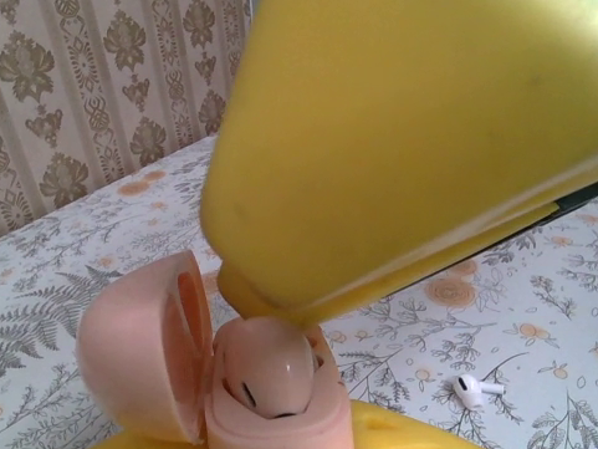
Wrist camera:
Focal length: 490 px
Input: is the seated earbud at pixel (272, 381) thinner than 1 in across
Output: Yep.
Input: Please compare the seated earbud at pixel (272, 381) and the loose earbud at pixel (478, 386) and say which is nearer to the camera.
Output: seated earbud
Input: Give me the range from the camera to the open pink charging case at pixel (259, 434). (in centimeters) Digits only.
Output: 5.8
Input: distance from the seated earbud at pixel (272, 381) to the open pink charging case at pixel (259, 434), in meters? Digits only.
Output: 0.007
